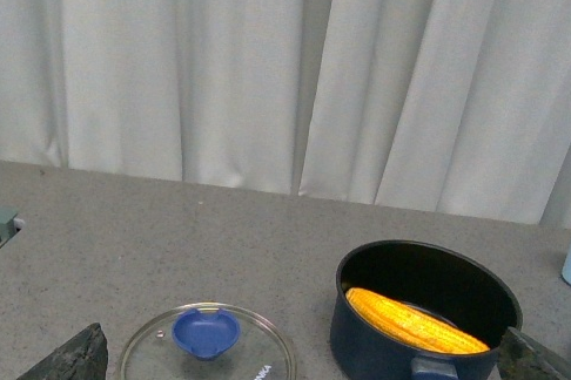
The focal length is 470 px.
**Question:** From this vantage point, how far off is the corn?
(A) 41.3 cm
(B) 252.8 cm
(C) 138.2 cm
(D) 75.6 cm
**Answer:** A

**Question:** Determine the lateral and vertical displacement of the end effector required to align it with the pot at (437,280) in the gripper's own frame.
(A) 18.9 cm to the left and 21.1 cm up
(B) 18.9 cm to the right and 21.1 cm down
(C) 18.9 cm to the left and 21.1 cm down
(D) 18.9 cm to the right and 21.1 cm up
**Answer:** B

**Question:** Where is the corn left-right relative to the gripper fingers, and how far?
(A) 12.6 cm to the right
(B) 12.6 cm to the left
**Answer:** A

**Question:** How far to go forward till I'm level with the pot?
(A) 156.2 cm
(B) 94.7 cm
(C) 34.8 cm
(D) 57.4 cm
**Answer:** C

